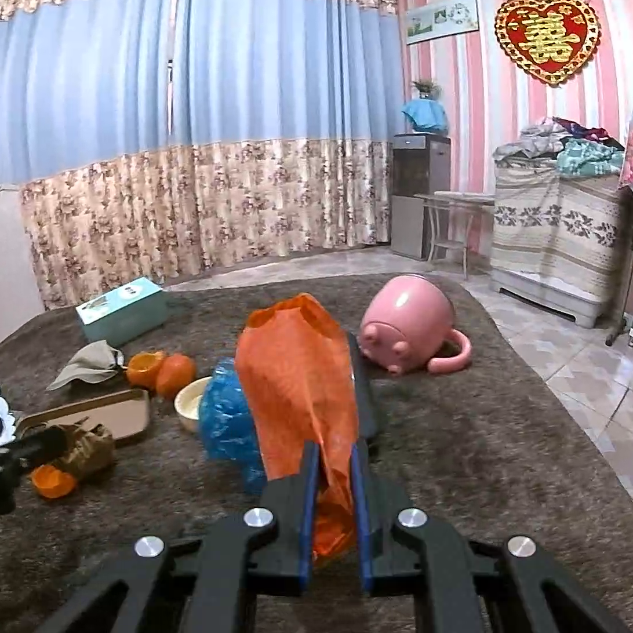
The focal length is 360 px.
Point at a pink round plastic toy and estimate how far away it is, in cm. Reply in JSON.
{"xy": [407, 322], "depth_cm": 29.5}
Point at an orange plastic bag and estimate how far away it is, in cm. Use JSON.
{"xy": [294, 356], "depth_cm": 14.6}
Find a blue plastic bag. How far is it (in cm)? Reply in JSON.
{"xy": [226, 424], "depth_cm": 19.4}
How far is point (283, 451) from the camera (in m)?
0.129
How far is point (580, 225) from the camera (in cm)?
141.1
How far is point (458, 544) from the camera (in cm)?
6.3
